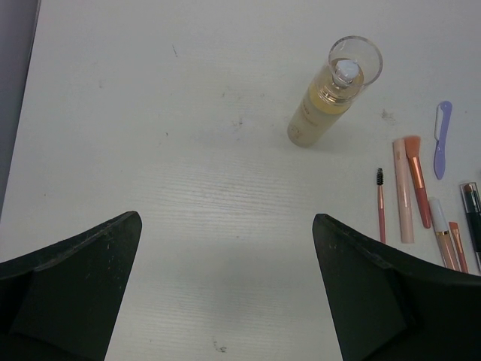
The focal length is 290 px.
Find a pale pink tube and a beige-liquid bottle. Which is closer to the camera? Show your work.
Pale pink tube: at (401, 165), depth ≈ 36.6 cm
Beige-liquid bottle: at (353, 67), depth ≈ 22.3 cm
Depths: 22.3 < 36.6
Answer: beige-liquid bottle
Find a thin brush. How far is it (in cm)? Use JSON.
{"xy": [379, 178], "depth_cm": 36.6}
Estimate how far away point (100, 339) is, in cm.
10.8
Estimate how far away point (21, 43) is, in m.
0.409
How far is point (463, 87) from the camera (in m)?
0.388
